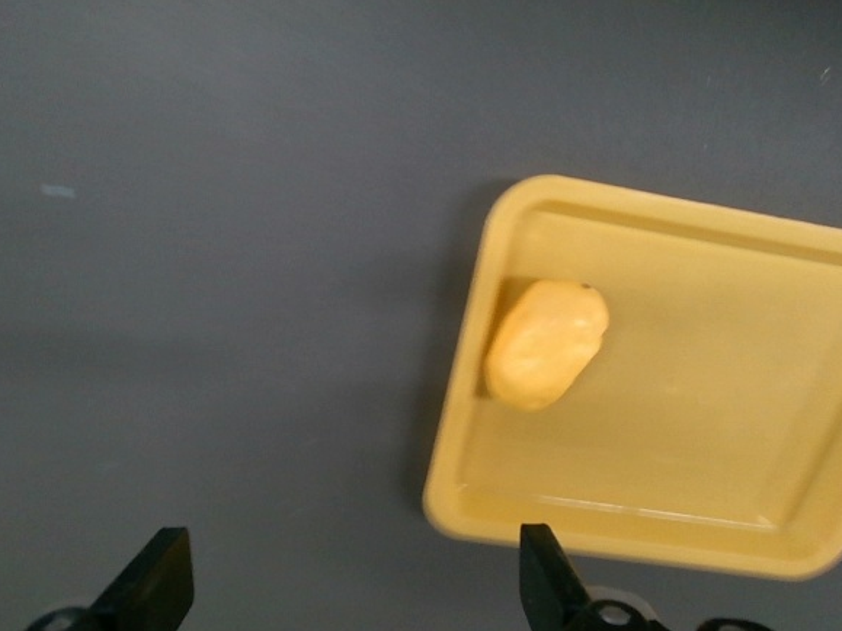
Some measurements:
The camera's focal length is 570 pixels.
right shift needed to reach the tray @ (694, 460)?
yes
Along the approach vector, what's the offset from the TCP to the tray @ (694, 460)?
25.5 centimeters ahead.
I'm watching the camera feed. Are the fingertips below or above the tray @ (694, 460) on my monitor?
In the picture, the fingertips are below the tray @ (694, 460).
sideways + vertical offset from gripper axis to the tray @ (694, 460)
Go 23.7 centimeters to the right and 4.4 centimeters down.
